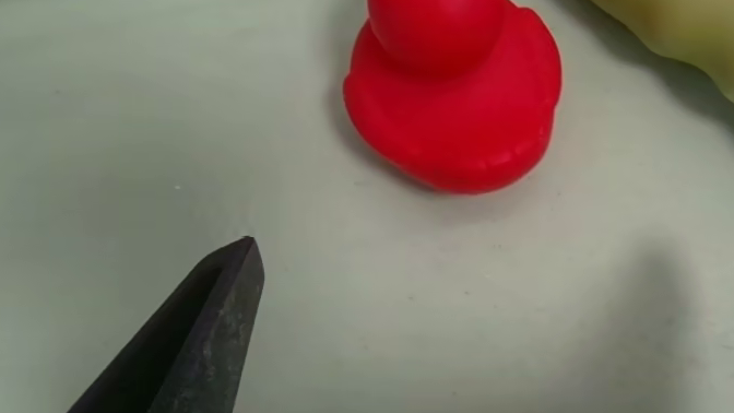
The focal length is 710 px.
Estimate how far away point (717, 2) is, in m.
0.146
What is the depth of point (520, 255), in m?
0.160
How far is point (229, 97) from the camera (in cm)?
16.8
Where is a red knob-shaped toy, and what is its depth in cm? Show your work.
Pixel: (451, 87)
Edges: (357, 38), (560, 89)
Apparent size = √((560 - 357)² + (89 - 38)²) = 209 px
Physical size ≈ 4.4 cm
Depth = focal length × physical size / apparent size = 710 × 4.4 / 209 = 14.9 cm
